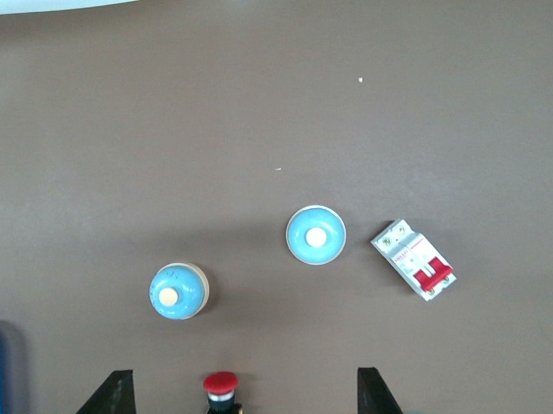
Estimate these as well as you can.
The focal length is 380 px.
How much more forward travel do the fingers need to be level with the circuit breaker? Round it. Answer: 18 centimeters
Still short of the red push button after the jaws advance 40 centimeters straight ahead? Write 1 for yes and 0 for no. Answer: 0
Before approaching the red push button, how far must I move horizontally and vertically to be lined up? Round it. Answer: Left: 4 centimeters, down: 15 centimeters
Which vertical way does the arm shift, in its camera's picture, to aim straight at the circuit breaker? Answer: Up
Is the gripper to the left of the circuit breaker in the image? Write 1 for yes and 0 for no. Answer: 1
